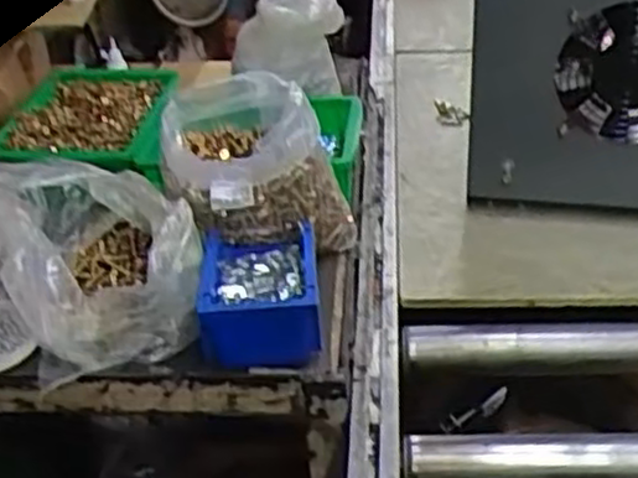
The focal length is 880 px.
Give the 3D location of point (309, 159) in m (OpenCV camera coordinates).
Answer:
(-0.009, -0.075, 0.835)

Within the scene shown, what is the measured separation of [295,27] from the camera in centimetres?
102.2

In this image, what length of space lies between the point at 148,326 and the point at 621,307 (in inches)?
17.61

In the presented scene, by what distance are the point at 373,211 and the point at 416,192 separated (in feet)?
0.24

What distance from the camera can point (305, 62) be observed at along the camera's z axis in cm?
108.0

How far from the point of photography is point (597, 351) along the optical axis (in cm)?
82.3

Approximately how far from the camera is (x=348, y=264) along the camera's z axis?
0.90 m

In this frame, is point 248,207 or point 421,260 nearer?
point 248,207

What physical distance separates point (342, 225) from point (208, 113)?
0.19 metres

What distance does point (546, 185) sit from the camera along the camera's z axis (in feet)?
3.12

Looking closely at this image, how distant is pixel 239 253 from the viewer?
2.804 feet

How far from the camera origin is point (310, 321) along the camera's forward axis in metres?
0.75

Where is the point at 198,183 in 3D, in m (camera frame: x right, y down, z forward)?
(-0.109, -0.050, 0.811)

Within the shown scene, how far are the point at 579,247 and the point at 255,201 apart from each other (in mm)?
349

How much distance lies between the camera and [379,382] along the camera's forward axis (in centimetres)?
76.4

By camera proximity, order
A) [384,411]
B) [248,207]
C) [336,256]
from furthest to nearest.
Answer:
[336,256] > [248,207] > [384,411]

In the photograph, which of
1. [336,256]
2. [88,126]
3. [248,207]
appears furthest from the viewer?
[88,126]

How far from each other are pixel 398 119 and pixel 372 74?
14.7cm

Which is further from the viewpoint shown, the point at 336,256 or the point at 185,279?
the point at 336,256

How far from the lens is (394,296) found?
86.6 cm

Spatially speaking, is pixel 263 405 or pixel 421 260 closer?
pixel 263 405

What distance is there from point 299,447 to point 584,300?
0.42m

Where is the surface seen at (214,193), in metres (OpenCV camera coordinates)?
(-0.094, -0.041, 0.804)
